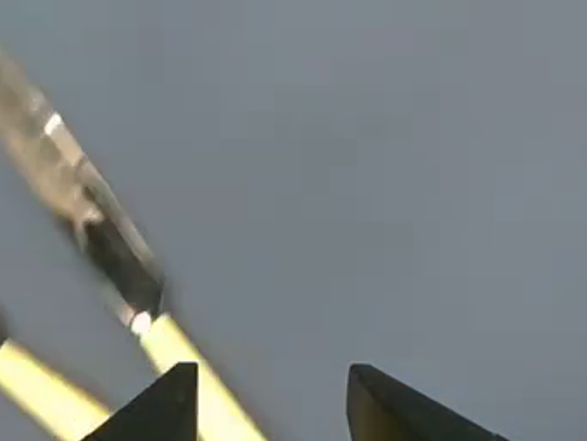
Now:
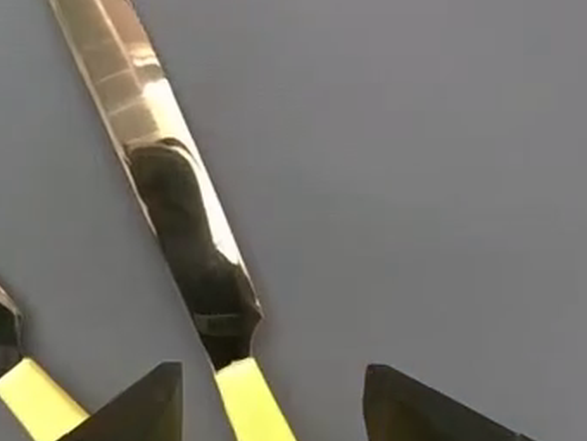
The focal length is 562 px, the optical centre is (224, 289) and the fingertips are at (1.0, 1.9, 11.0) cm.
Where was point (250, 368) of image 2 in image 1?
[166, 320]
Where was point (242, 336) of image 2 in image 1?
[157, 299]
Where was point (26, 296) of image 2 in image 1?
out of view
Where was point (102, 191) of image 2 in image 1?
[29, 211]
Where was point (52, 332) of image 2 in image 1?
[18, 317]
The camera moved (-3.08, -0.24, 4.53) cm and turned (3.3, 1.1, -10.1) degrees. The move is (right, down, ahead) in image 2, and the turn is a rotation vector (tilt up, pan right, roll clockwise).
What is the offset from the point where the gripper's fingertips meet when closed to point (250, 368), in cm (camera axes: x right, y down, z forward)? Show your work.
Match in image 1: (166, 320)
Lens distortion: small
With the camera's turn undone = (166, 320) rotated by (-3.3, -1.1, 10.1) degrees = (147, 341)
Parallax in x = 147 - 250 = -103 px
Pixels from centre = 147 - 224 = -77 px
Depth = (focal length × move right - pixels from centre × move ahead) / parallax = (562 × (-3.08) - (-77) × 4.53) / (-103) = (-1730.96 - (-348.81)) / (-103) = -1382.15 / (-103) = 13.4 cm
Right of the camera = (x - centre x) × depth / focal length = (250 - 224) × 13.4 / 562 = 0.6 cm
Down from the camera = (y - centre y) × depth / focal length = (368 - 289) × 13.4 / 562 = 1.9 cm
Offset = (right, down, depth) - fingertips = (0.6, 1.9, 13.4) - (1.0, 1.9, 11.0) = (-0.4, 0.0, 2.4) cm
If I closed now, would that point be between the fingertips? no
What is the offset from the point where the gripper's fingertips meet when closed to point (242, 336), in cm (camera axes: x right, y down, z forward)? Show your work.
Match in image 1: (157, 299)
Lens distortion: small
With the camera's turn undone = (157, 299) rotated by (-3.3, -1.1, 10.1) degrees = (142, 318)
Parallax in x = 142 - 242 = -100 px
Pixels from centre = 142 - 224 = -82 px
Depth = (focal length × move right - pixels from centre × move ahead) / parallax = (562 × (-3.08) - (-82) × 4.53) / (-100) = (-1730.96 - (-371.46)) / (-100) = -1359.5 / (-100) = 13.6 cm
Right of the camera = (x - centre x) × depth / focal length = (242 - 224) × 13.6 / 562 = 0.4 cm
Down from the camera = (y - centre y) × depth / focal length = (336 - 289) × 13.6 / 562 = 1.1 cm
Offset = (right, down, depth) - fingertips = (0.4, 1.1, 13.6) - (1.0, 1.9, 11.0) = (-0.6, -0.8, 2.6) cm
If I closed now, would that point be between the fingertips? no
